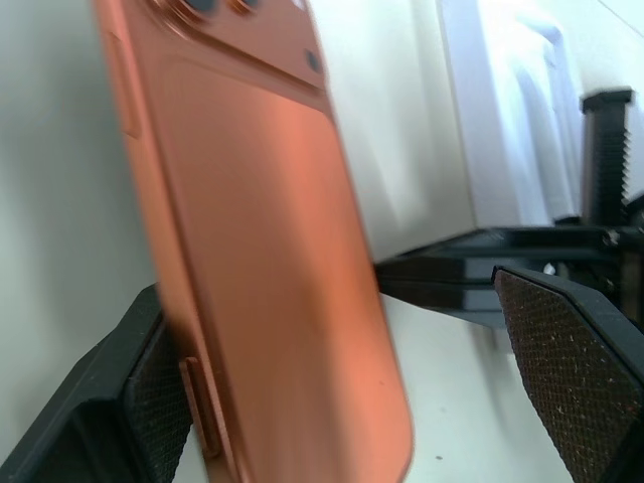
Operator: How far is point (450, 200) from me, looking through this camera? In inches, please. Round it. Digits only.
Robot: 7
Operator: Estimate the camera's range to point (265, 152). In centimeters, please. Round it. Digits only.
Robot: 9
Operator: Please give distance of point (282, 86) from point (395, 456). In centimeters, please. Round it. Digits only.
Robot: 11
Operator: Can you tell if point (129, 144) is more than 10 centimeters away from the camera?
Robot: no
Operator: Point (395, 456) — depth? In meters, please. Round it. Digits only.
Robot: 0.12
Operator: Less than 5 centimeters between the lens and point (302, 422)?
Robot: no
